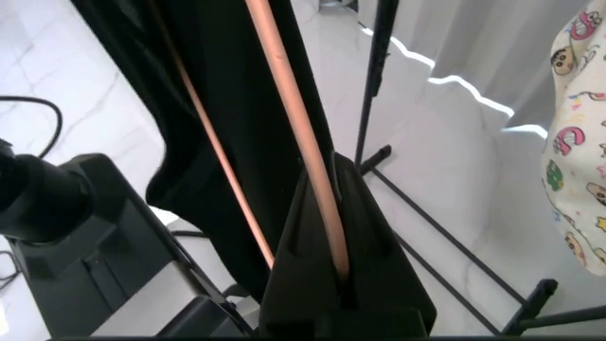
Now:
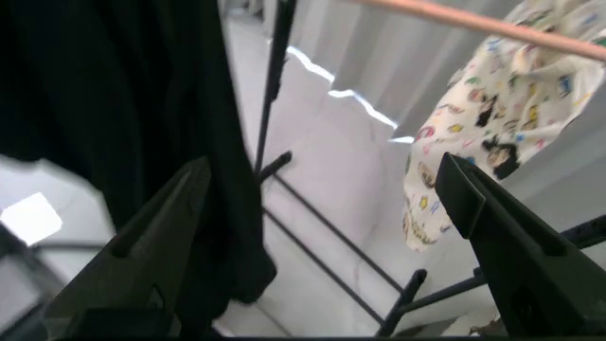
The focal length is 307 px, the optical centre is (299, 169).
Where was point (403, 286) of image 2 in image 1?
[525, 297]
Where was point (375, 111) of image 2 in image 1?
[484, 97]
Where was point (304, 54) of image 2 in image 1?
[399, 40]
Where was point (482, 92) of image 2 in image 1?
out of view
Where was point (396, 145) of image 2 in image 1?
[513, 134]
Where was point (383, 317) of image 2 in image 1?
[500, 329]
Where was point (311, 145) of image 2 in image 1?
[412, 138]
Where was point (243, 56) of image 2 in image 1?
[338, 50]
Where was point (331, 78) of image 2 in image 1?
[432, 63]
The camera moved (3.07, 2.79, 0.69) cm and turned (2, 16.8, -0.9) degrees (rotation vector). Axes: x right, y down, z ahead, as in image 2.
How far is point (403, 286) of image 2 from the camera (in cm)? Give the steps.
Match in image 1: (525, 297)
Lens distortion: small
Corrected for the turn = (525, 297) rotated by (-2, -16.8, 0.9) degrees = (408, 292)
Disparity in y = 292 - 286 = 6 px, too small to triangulate
Depth ~ 113.4 cm
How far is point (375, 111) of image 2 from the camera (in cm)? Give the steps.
Match in image 1: (484, 97)
Lens distortion: small
Corrected for the turn = (484, 97) rotated by (-2, -16.8, 0.9) degrees = (377, 118)
Disparity in y = 118 - 111 = 7 px, too small to triangulate
Depth ~ 159.0 cm
